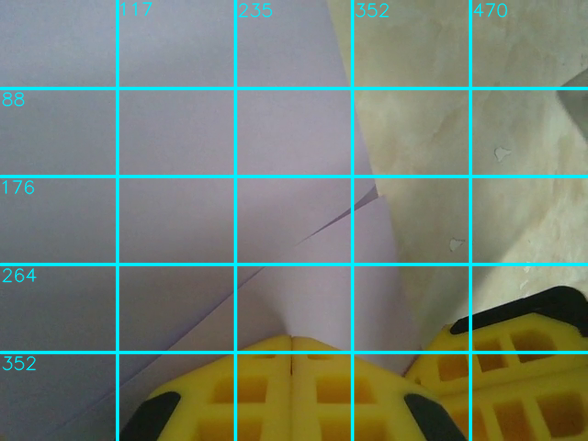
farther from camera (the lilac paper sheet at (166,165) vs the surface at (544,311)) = surface at (544,311)
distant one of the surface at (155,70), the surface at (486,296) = surface at (486,296)
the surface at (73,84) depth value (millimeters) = 62
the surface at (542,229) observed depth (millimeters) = 203
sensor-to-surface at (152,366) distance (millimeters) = 75
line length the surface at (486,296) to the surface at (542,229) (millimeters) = 71
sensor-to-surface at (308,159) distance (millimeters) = 95
